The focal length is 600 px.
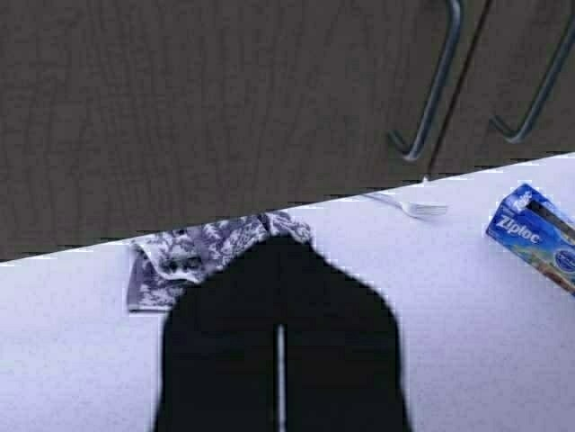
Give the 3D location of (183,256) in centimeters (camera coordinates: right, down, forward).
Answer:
(-12.0, 2.9, 69.2)

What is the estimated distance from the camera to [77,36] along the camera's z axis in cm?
25.2

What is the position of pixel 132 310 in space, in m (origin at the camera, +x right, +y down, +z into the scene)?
(-0.175, 0.088, 0.674)

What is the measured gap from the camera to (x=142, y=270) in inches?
26.41

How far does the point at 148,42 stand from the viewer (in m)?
0.263

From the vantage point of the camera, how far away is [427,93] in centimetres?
35.1

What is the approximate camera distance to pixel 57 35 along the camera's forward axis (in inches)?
9.70

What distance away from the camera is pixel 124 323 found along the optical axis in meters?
0.665

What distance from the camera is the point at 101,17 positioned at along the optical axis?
24.8cm

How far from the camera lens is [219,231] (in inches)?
27.87

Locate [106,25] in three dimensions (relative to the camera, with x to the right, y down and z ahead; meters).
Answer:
(-0.076, -0.088, 0.252)

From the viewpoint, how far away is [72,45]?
253mm
